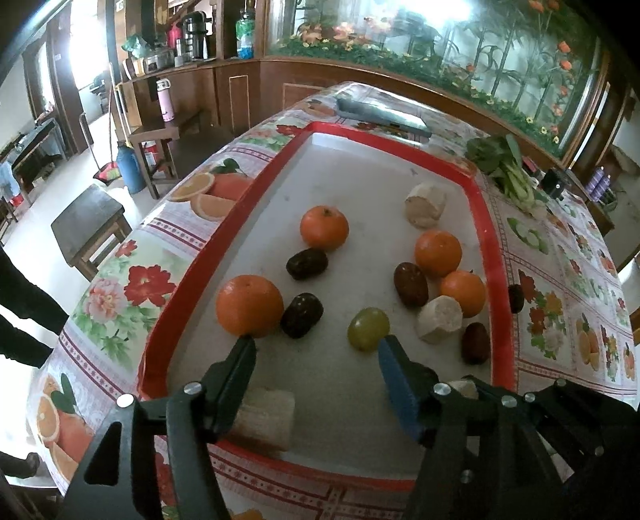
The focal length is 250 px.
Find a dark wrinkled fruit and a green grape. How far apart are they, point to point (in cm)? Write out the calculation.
Dark wrinkled fruit: pixel (303, 313), depth ≈ 13.1 cm
Green grape: pixel (370, 325), depth ≈ 12.7 cm
Difference in the image plane ≈ 3.6 cm
Depth difference = 13.1 - 12.7 = 0.4 cm
Distance = √(difference in the image plane² + depth difference²) = √(3.6² + 0.4²) = 3.6 cm
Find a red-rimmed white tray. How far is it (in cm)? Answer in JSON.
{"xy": [347, 434], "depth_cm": 11.1}
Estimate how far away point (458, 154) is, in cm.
32.1
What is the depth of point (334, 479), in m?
0.078
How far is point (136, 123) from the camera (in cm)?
118.0
